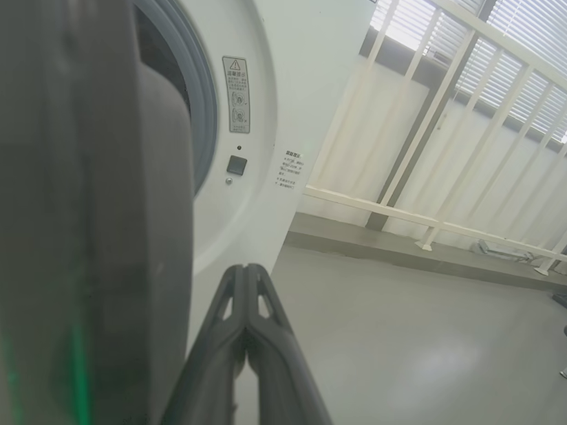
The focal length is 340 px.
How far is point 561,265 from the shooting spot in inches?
93.04

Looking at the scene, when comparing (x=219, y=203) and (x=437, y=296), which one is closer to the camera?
(x=219, y=203)

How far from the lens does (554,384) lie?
1.167m

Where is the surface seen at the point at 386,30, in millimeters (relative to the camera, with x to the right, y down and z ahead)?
(400, -710, 1399)

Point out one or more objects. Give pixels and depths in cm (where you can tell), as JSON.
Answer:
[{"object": "white railing", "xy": [434, 145], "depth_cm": 168.6}, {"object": "door", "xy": [41, 214]}]

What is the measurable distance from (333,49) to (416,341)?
1.014 m

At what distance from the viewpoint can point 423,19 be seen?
1436 mm

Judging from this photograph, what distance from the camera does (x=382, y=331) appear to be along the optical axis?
3.586ft

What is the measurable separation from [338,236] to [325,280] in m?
0.364

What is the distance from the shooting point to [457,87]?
1.590m

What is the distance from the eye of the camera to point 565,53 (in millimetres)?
1713

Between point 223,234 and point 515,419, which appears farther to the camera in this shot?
point 515,419

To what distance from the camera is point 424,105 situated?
159.7cm

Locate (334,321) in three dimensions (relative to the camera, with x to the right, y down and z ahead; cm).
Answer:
(15.7, 34.3, 104.4)

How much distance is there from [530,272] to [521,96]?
1.134 meters

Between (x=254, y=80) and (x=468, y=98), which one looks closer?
(x=254, y=80)

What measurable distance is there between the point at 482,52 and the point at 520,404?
138.4 centimetres

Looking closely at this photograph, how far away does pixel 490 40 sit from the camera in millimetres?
1489
